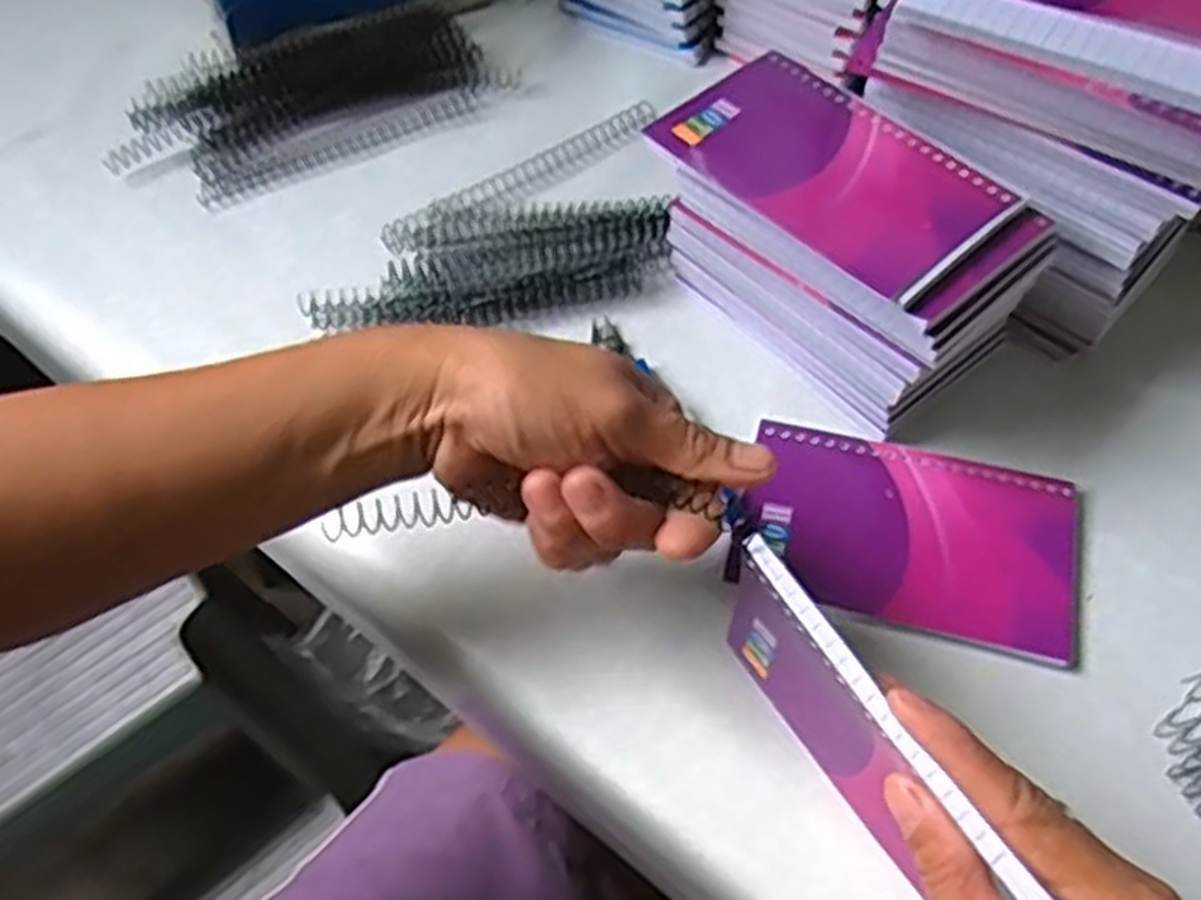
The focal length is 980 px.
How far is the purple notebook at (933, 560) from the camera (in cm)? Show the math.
Opposite edges: (744, 499), (1080, 573)
True size ~ 13.8 cm
Size in pixels = sqrt((1080 - 744)**2 + (573 - 499)**2) = 344 px
Distance = focal length * true size / size in pixels = 980 * 13.8 / 344 = 39.3 cm
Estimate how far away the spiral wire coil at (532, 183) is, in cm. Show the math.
Opposite edges: (385, 248), (656, 115)
True size ~ 15.9 cm
Size in pixels = sqrt((656 - 385)**2 + (248 - 115)**2) = 302 px
Distance = focal length * true size / size in pixels = 980 * 15.9 / 302 = 51.6 cm
